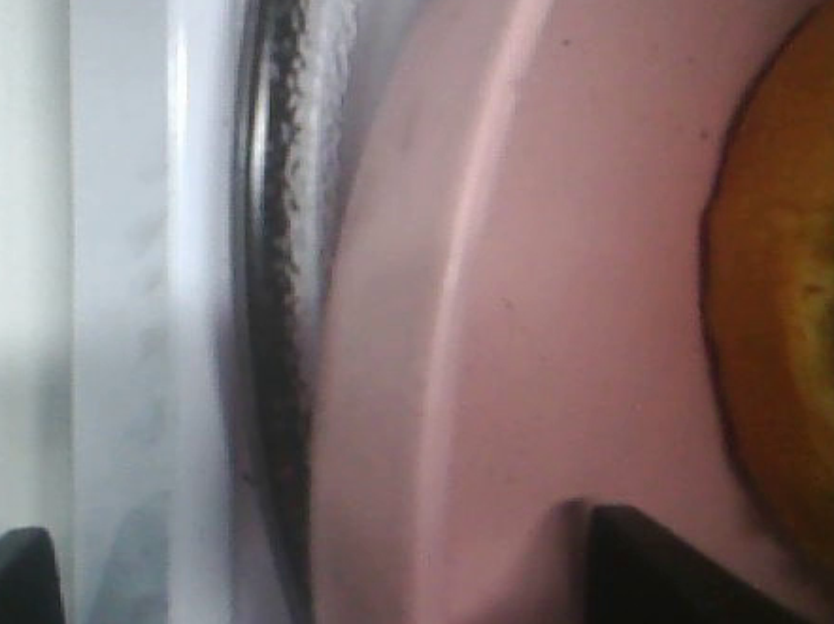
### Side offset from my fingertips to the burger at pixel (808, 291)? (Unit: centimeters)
right by 6.7

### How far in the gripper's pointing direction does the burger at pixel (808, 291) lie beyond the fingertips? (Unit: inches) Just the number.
0.7

